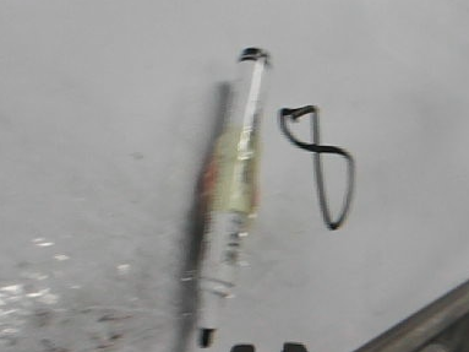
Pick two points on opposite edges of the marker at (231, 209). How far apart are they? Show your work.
Actual span ~ 13.0 cm
Edges: (216, 329), (252, 48)
Span in the image = sqrt((252 - 216)**2 + (329 - 48)**2) = 283 px
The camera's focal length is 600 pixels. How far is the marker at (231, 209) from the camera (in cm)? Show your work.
Distance from the camera = focal length * actual span / span in the image = 600 * 13.0 / 283 = 27.6 cm
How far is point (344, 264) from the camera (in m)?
0.333
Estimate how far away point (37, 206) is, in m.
0.222
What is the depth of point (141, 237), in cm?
24.9
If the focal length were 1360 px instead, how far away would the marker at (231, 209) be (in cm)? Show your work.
Distance from the camera = focal length * actual span / span in the image = 1360 * 13.0 / 283 = 62.5 cm
